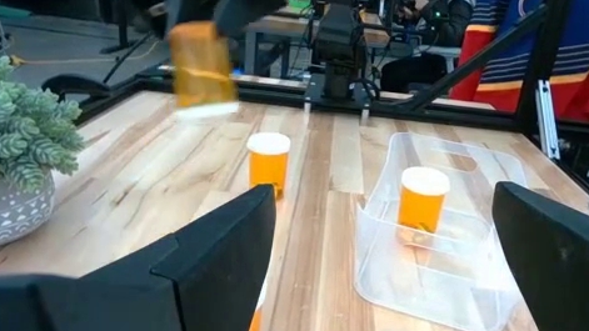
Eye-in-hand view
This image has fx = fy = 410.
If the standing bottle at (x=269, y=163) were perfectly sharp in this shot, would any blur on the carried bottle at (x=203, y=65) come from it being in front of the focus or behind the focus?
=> In front of the focus.
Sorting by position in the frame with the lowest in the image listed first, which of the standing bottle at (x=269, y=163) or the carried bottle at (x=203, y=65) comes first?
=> The standing bottle.
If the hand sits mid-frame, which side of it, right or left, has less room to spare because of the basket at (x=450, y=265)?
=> Right.
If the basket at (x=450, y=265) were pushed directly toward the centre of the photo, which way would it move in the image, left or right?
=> Left.
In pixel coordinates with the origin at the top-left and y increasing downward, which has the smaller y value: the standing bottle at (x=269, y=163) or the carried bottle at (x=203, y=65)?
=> The carried bottle.
